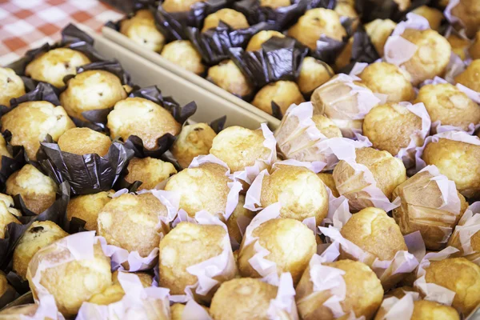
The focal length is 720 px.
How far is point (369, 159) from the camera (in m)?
0.631
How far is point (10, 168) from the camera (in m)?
0.668
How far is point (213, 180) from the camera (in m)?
0.593
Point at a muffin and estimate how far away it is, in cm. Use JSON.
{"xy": [193, 254], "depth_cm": 53.6}
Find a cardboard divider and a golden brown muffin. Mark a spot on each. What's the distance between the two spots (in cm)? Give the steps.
Cardboard divider: pixel (186, 74), depth ≈ 80.1 cm
Golden brown muffin: pixel (70, 276), depth ≈ 53.0 cm
Gap across the image ≈ 19.2 cm
Depth gap = 80.1 - 53.0 = 27.1 cm
Distance = √(gap across the image² + depth gap²) = √(19.2² + 27.1²) = 33.2 cm
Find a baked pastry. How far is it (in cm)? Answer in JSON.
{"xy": [378, 171], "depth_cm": 62.5}
